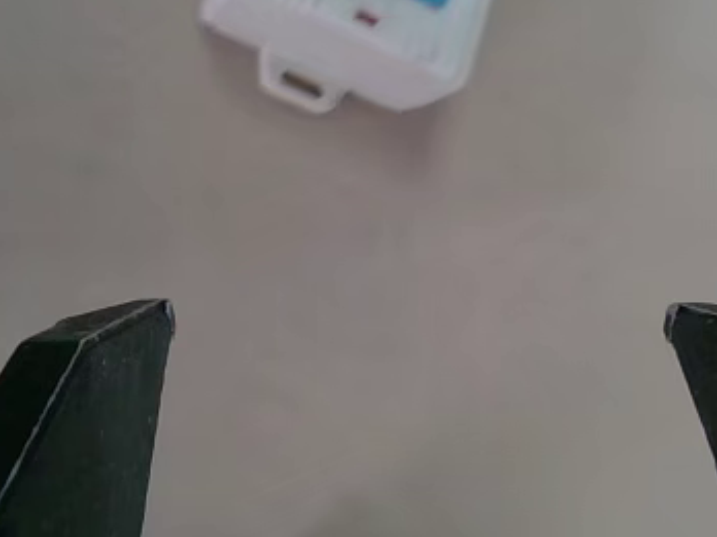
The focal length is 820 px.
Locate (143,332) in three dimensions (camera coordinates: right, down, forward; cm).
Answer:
(-2.5, 0.7, 9.3)

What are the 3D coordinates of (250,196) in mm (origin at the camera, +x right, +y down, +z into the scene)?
(-28, -18, 207)

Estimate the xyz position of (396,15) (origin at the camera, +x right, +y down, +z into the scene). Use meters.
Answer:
(0.009, -0.059, 0.189)

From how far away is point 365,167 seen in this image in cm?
22.4

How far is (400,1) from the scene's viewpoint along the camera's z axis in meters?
0.19

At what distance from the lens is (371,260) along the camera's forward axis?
226mm

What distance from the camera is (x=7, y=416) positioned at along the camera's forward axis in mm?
67

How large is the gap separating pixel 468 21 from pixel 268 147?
59mm

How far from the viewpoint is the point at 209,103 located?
20.2cm

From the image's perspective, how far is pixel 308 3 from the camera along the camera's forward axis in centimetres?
17.9

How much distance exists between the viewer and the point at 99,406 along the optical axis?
78 mm

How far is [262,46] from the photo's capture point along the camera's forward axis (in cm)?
20.1

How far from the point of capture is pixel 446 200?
23.6 cm
